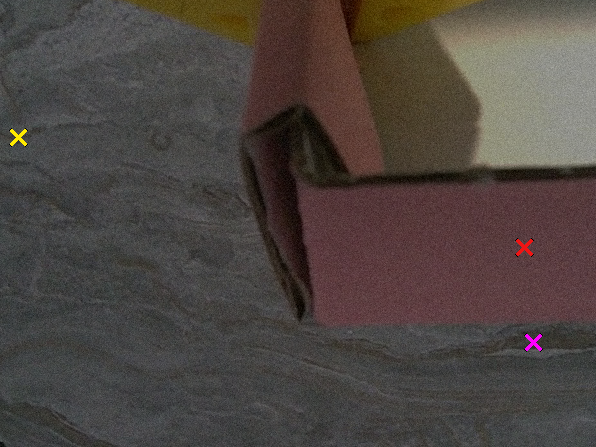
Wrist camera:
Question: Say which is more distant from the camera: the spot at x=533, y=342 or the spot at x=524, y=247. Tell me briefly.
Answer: The spot at x=533, y=342, it's more distant.

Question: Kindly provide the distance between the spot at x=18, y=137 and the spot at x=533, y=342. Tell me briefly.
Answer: About 351mm, straight-line.

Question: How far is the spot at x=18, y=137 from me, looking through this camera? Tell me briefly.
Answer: Close to 330mm.

